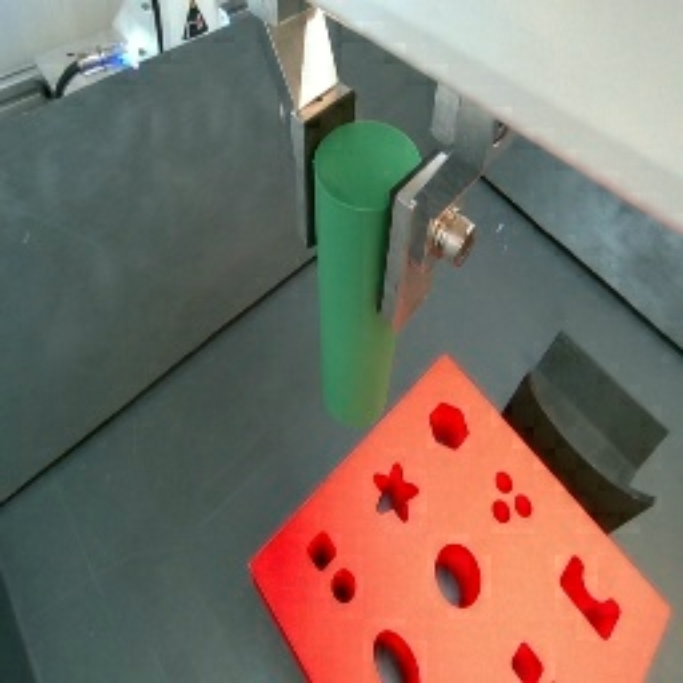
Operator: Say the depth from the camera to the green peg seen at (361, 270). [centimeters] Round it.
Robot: 13 cm.
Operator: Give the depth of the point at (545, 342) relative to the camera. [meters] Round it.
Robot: It's 0.48 m away.
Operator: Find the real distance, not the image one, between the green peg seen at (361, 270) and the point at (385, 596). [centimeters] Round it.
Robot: Best guess: 23 cm.
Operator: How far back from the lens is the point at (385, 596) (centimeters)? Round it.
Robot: I'd estimate 30 cm.
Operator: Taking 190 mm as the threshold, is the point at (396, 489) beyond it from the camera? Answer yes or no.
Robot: yes
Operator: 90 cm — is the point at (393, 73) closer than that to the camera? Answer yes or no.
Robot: yes
